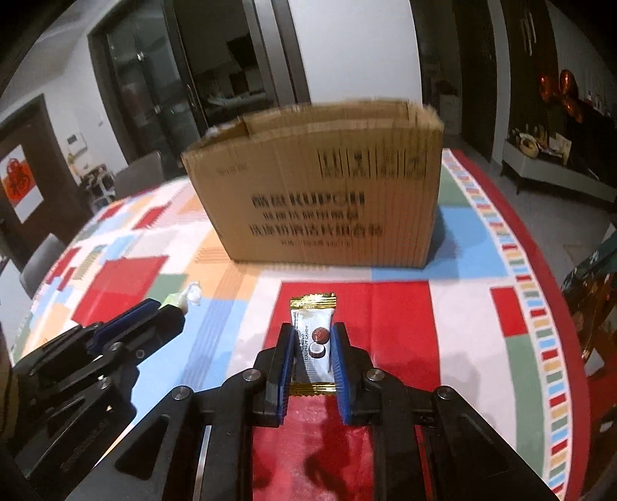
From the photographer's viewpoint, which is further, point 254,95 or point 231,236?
point 254,95

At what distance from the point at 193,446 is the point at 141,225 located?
0.59 metres

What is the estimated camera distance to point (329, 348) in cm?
11.9

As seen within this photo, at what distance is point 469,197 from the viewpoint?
12.29 inches

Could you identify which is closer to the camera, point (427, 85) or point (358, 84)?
point (358, 84)

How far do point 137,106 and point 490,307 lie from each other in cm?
219.2

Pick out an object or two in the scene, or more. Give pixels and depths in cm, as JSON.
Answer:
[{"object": "white gold-edged candy packet", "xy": [311, 339], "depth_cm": 12.1}]

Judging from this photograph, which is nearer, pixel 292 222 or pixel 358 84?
pixel 292 222

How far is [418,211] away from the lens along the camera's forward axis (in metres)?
0.18

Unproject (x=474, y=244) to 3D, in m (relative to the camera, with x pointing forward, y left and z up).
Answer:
(0.244, -0.201, 0.026)

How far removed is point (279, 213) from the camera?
0.716ft

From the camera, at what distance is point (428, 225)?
0.624ft

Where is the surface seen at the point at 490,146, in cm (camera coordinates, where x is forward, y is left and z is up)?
(178.2, -192.9, 128.5)

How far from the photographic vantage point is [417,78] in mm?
837

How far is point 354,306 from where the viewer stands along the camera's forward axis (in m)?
0.22

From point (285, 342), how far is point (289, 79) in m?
1.42

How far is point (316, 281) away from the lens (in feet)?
0.83

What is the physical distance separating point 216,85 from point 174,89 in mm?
2442
